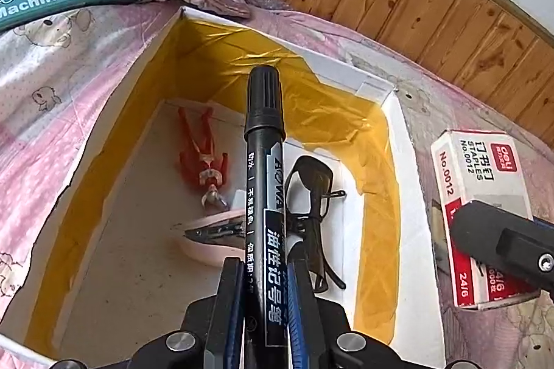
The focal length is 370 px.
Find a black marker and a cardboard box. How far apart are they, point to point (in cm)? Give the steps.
Black marker: at (265, 321), depth ≈ 10.9 cm
Cardboard box: at (475, 165), depth ≈ 13.0 cm
Offset in the image plane ≈ 9.6 cm
Depth offset = 13.0 - 10.9 = 2.1 cm
Total distance = √(offset in the image plane² + depth offset²) = √(9.6² + 2.1²) = 9.8 cm
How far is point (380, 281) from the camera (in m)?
0.274
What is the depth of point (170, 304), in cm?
27.0
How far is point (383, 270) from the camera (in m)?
0.275
